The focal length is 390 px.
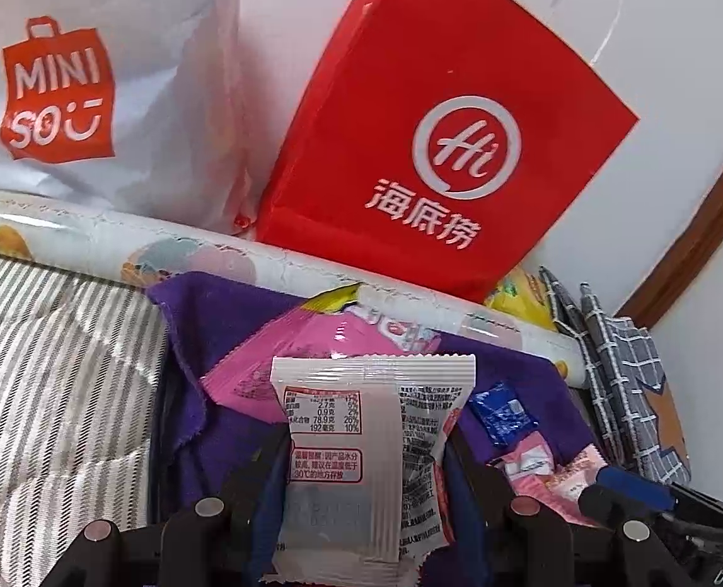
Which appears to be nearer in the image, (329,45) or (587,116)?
(587,116)

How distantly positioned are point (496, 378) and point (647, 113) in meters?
0.440

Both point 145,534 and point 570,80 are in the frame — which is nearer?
point 145,534

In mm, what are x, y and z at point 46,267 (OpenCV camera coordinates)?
(-207, -24, 194)

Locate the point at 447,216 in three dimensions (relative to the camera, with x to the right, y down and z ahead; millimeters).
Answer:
(69, -63, 303)

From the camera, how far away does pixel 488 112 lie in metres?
0.249

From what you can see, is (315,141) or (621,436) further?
(621,436)

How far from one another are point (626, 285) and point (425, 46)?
0.618 metres

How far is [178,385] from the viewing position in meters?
0.162

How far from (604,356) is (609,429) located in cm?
8.4

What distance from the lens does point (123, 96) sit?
16.6 centimetres

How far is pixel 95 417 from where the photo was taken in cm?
15.1

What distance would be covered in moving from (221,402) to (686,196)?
0.749 meters

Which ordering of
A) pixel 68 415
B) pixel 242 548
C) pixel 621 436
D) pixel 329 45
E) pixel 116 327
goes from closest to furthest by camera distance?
1. pixel 242 548
2. pixel 68 415
3. pixel 116 327
4. pixel 329 45
5. pixel 621 436

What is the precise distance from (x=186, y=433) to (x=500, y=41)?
0.298 metres

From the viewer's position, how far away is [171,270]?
0.207 metres

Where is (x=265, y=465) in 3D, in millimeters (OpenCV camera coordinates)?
(-24, 43, 88)

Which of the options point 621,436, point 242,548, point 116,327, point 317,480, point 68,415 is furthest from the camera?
point 621,436

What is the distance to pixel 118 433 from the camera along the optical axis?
5.97 inches

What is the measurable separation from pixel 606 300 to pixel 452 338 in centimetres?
51.4

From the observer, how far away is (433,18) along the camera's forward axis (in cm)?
20.1

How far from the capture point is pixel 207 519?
0.218 feet

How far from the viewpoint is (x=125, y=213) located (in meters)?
0.212
